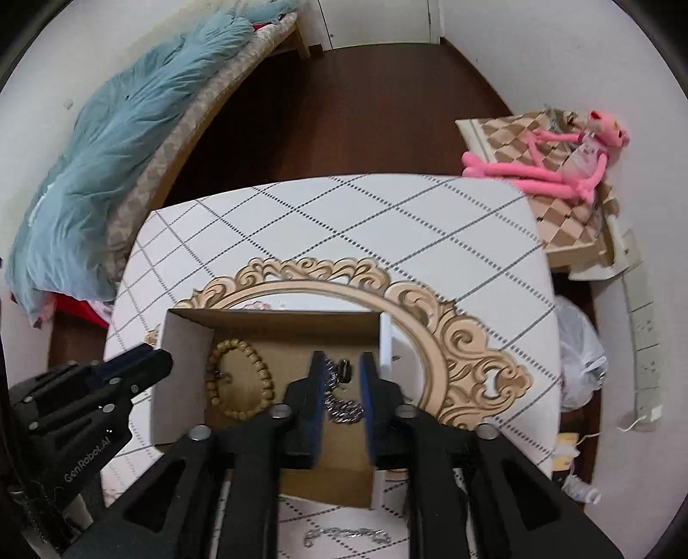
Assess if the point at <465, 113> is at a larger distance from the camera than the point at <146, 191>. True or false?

True.

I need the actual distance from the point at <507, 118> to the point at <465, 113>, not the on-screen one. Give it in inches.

19.3

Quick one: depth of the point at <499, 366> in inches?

7.3

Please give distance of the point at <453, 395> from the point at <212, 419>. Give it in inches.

8.6

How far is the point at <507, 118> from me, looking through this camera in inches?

21.0

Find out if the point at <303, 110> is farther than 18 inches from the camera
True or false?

True.

